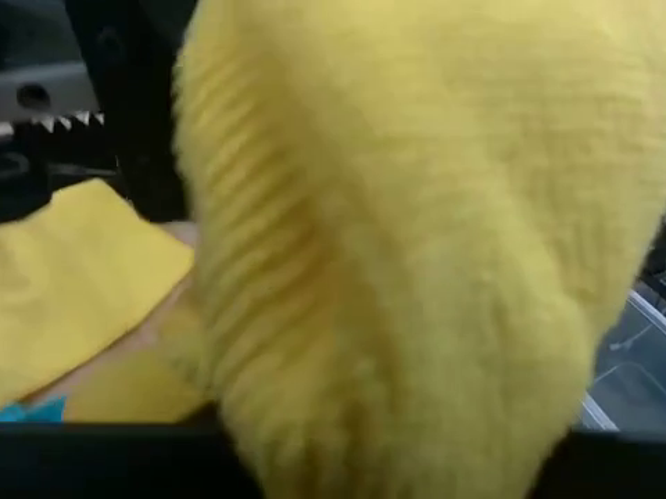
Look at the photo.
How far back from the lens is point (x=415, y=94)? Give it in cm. 4.8 cm
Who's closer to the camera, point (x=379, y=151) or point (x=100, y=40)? point (x=379, y=151)
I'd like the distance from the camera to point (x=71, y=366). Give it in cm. 31.1 cm
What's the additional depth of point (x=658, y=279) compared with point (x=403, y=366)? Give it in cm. 233.9 cm
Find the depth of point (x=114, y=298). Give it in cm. 36.9 cm
